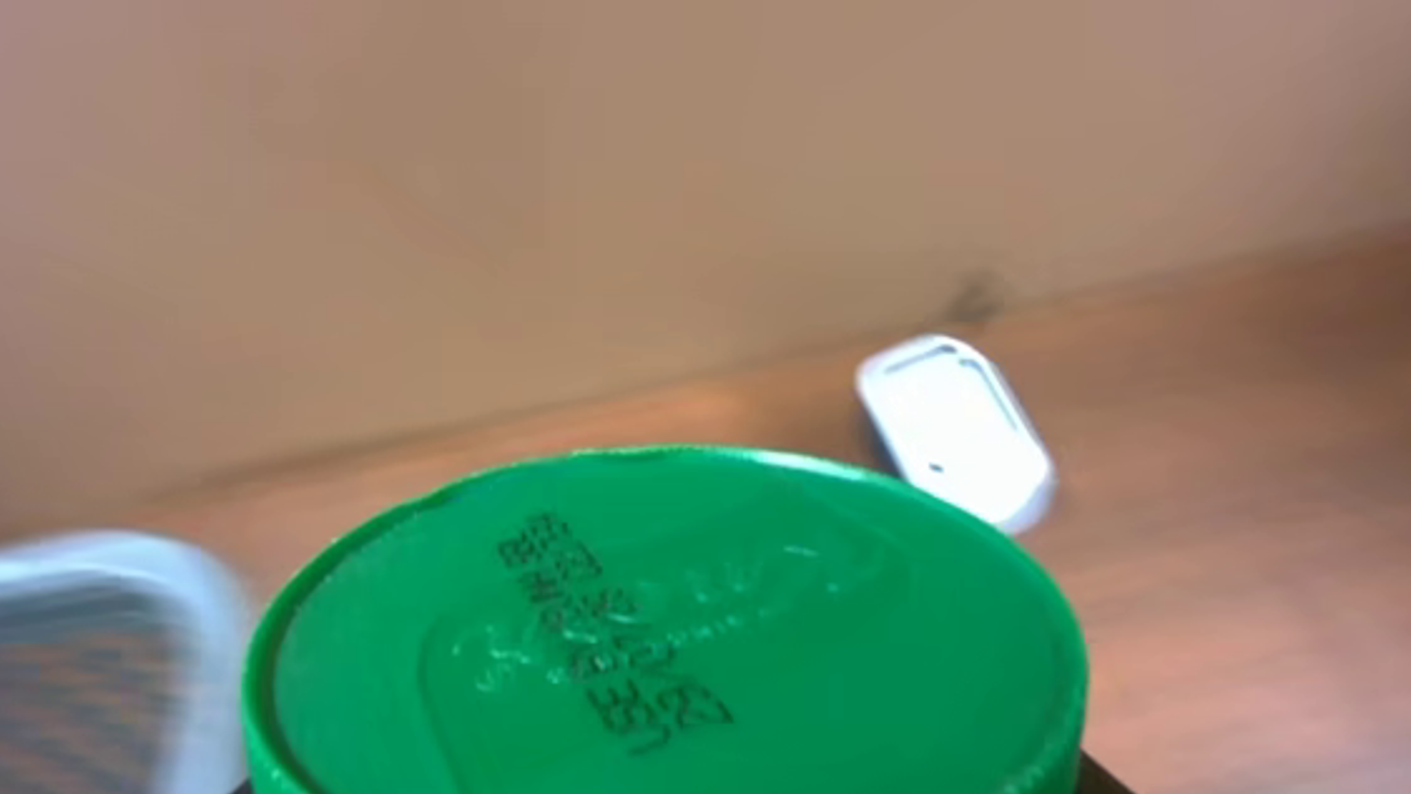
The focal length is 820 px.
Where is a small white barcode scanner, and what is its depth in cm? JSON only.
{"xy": [952, 425], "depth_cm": 56.1}
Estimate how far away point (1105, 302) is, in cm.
71.7
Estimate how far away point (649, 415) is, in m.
0.683
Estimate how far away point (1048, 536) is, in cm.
58.9
